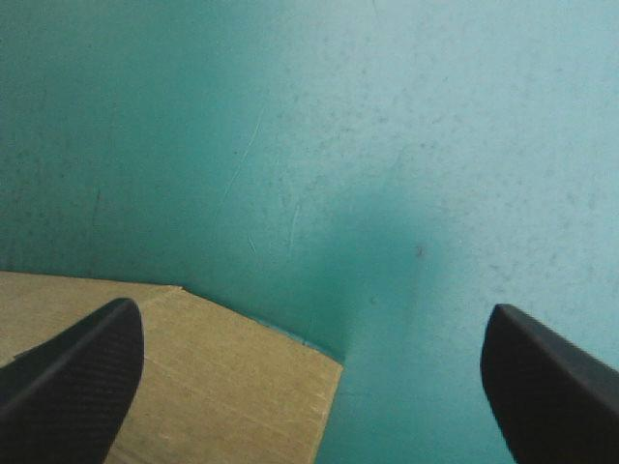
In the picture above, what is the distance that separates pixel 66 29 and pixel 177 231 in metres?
0.142

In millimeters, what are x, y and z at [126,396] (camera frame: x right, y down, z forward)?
(-43, 44, 113)

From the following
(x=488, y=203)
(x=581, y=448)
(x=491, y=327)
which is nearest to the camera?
(x=581, y=448)

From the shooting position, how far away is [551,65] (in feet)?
0.829

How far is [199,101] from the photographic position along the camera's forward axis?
0.282 meters

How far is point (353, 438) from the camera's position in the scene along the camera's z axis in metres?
0.270

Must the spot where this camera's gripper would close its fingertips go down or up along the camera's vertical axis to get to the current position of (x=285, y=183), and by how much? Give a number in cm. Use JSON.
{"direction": "up", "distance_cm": 4.7}

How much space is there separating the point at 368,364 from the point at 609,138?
0.175m

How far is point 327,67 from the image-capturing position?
27.0 cm

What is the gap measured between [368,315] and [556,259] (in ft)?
0.339

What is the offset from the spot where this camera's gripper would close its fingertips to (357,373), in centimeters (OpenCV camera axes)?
(2.6, 6.0, 14.7)

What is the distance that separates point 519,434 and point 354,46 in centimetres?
21.6

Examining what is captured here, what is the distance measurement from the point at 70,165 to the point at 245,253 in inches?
4.79

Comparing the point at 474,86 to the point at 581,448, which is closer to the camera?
the point at 581,448

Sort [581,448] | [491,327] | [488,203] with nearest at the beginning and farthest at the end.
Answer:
[581,448]
[491,327]
[488,203]

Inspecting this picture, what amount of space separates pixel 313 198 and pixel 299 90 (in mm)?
62

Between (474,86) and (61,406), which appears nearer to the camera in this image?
(61,406)

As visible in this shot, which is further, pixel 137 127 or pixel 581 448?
pixel 137 127

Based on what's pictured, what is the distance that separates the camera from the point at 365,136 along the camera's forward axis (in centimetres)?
26.7

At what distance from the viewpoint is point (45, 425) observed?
0.081 m

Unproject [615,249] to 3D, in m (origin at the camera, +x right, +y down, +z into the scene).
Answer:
(0.158, 0.021, 0.248)

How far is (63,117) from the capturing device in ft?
0.966

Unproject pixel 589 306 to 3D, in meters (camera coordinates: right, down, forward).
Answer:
(0.146, 0.051, 0.250)

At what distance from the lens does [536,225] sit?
254 mm

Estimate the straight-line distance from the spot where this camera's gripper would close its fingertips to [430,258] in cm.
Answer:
15.4

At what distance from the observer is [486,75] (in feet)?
0.845

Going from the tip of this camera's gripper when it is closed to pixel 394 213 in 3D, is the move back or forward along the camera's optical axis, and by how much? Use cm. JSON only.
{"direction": "forward", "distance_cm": 14.3}
